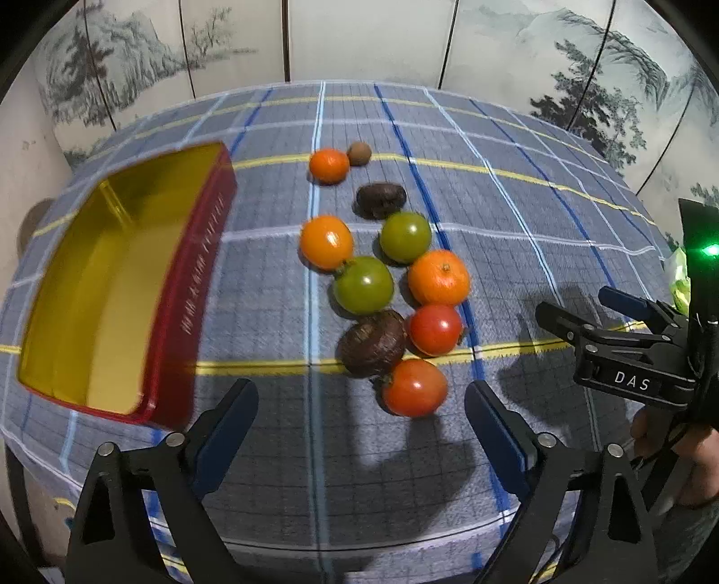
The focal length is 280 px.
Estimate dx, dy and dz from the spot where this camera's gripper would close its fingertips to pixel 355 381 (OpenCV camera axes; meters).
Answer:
(-0.003, 0.010, 0.026)

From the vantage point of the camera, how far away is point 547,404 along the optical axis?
151mm

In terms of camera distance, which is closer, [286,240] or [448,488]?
[448,488]

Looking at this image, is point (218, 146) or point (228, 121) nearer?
point (218, 146)

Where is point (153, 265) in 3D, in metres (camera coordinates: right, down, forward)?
(-0.177, -0.033, 0.186)

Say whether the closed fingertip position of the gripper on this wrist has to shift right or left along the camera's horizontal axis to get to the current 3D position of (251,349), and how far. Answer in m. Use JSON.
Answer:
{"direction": "left", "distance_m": 0.067}

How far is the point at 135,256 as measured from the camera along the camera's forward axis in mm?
190

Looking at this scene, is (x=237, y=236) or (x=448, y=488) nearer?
(x=448, y=488)

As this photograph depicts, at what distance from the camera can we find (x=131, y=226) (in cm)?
20.8

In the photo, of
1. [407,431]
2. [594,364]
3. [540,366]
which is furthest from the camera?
[540,366]

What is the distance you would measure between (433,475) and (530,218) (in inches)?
10.27

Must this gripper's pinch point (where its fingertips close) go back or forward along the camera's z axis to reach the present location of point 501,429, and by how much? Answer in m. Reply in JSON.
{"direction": "back", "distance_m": 0.056}

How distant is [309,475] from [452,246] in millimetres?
190

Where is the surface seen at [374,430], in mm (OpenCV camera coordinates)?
(8, 70, 142)

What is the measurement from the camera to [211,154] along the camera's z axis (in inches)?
8.11

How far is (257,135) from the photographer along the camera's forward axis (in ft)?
0.965

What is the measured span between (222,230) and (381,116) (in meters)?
0.288

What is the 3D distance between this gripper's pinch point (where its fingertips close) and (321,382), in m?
0.034

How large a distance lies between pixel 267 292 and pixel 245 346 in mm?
40

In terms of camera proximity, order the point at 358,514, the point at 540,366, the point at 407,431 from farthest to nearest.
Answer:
the point at 540,366, the point at 407,431, the point at 358,514

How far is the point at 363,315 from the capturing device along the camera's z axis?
0.532 feet

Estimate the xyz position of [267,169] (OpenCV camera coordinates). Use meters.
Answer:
(-0.097, -0.141, 0.252)

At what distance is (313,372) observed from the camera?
15.7 cm

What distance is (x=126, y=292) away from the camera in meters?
0.172

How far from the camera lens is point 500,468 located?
7.0cm

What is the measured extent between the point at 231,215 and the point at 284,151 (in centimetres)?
11.3

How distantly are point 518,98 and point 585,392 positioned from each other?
37.86 inches
